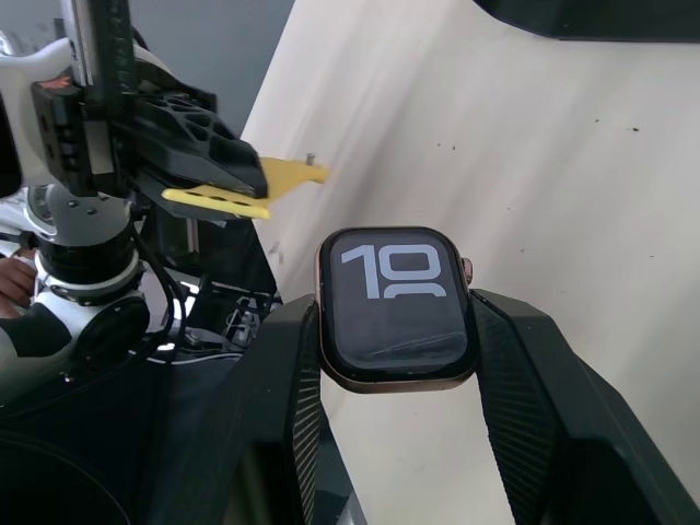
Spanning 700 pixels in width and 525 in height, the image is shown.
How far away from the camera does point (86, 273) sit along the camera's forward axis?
1.005 ft

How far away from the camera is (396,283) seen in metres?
0.10

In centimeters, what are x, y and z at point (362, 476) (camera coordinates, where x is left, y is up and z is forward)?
(-0.5, -9.8, 19.6)

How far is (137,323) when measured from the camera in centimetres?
35.4

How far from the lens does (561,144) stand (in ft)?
0.51

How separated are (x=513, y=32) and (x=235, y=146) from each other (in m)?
0.14

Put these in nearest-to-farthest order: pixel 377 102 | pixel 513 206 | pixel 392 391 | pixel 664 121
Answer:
1. pixel 392 391
2. pixel 664 121
3. pixel 513 206
4. pixel 377 102

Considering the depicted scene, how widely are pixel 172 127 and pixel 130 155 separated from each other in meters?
0.03

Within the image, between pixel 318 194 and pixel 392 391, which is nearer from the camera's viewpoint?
pixel 392 391

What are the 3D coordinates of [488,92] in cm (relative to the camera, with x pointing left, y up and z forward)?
(-6.3, 7.8, 19.7)

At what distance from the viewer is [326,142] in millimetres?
351

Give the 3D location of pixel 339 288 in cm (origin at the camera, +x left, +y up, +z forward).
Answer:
(0.3, -0.6, 9.6)

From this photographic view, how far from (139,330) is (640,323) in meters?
0.36

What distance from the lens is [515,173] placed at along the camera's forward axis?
0.17 metres

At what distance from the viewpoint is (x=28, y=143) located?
0.15m

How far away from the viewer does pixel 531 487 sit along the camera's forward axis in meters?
0.06

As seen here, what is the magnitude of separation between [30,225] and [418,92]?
25.4 cm

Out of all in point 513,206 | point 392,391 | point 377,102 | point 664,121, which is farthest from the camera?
point 377,102

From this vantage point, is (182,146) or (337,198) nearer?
(182,146)

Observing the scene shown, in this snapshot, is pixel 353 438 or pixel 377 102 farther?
pixel 377 102

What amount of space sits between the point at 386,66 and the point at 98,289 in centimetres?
26.4

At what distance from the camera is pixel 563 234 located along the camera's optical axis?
145mm

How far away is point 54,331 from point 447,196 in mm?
303
